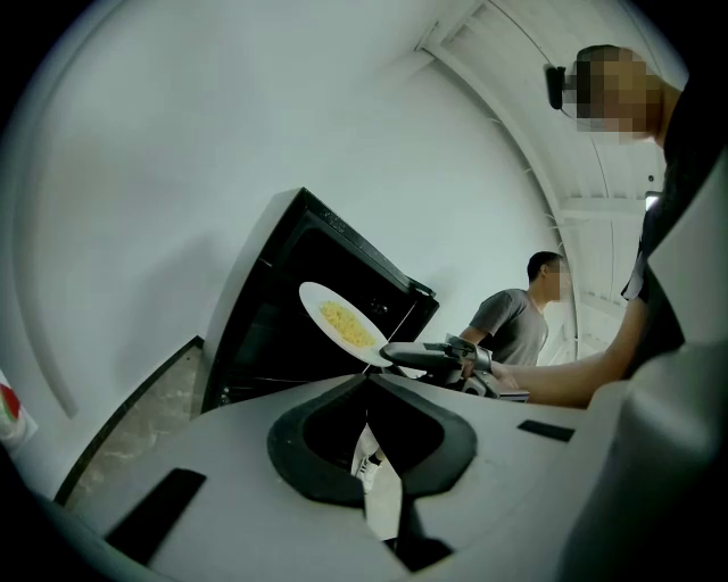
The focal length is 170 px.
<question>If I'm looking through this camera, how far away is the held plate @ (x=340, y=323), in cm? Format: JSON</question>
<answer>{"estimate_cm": 20.9}</answer>
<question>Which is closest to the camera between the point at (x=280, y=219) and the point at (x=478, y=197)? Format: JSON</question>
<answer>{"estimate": "point at (x=280, y=219)"}</answer>
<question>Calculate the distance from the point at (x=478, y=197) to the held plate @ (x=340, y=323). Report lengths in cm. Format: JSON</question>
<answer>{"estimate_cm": 143.9}</answer>
